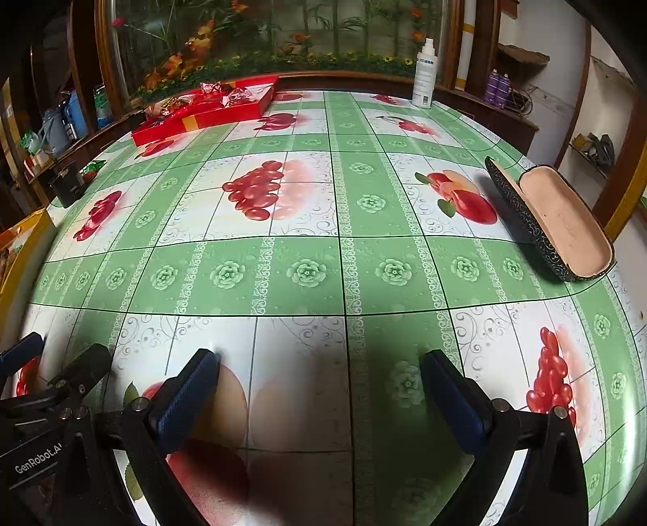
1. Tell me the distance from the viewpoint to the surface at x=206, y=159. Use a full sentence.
The image puts the surface at x=206, y=159 at a depth of 9.8 inches.
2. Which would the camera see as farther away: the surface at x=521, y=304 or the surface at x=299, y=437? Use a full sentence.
Comparing the surface at x=521, y=304 with the surface at x=299, y=437, the object at greater depth is the surface at x=521, y=304.
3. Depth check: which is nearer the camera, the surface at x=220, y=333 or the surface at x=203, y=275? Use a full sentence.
Weighing the surface at x=220, y=333 against the surface at x=203, y=275 for camera distance, the nearer is the surface at x=220, y=333.
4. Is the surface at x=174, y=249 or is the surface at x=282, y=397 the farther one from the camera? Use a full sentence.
Of the surface at x=174, y=249 and the surface at x=282, y=397, the one farther from the camera is the surface at x=174, y=249.
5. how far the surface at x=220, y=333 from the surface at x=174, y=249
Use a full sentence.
The 3D distance between the surface at x=220, y=333 and the surface at x=174, y=249 comes to 3.3 inches.
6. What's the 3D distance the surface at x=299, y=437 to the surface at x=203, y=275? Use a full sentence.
Going straight from the surface at x=299, y=437 to the surface at x=203, y=275 covers 4.3 inches.
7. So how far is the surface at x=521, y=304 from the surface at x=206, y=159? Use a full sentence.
Measured in 3D, the distance from the surface at x=521, y=304 to the surface at x=206, y=159 is 13.3 inches.
